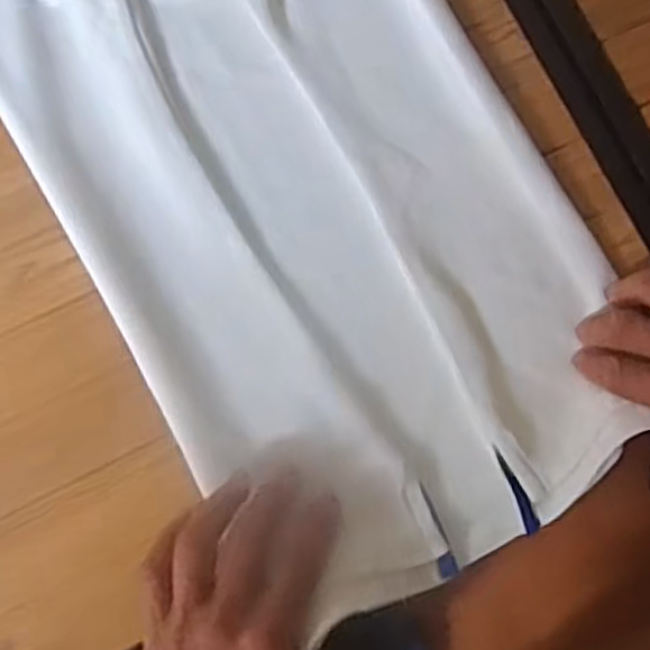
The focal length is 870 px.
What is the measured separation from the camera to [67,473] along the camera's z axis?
0.565 meters

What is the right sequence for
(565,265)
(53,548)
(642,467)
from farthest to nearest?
(642,467)
(53,548)
(565,265)

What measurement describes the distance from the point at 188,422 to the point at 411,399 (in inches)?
5.01

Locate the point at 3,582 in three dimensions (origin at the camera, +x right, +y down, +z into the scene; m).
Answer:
(-0.174, 0.146, 0.546)

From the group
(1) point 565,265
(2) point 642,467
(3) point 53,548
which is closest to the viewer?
(1) point 565,265

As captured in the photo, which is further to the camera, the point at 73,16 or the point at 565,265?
the point at 73,16

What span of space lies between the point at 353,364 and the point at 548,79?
0.216 meters

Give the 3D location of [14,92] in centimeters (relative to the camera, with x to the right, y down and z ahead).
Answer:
(-18.3, -14.3, 59.1)

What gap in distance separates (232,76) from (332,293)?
0.505ft

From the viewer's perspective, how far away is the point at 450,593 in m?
0.821

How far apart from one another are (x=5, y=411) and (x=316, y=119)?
253 mm

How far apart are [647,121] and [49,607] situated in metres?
0.457

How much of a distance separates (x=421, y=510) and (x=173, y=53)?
0.323 meters

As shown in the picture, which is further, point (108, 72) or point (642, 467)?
point (642, 467)

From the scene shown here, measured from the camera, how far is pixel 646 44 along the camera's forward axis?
52.1cm

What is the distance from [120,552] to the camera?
0.567 m

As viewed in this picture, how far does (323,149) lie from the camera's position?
54.6 centimetres

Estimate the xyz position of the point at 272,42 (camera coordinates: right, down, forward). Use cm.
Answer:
(-2.9, -17.8, 56.7)

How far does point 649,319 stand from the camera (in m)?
0.433

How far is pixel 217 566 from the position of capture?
1.527 ft

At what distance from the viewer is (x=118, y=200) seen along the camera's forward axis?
0.563 meters

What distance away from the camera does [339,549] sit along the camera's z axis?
1.576 feet
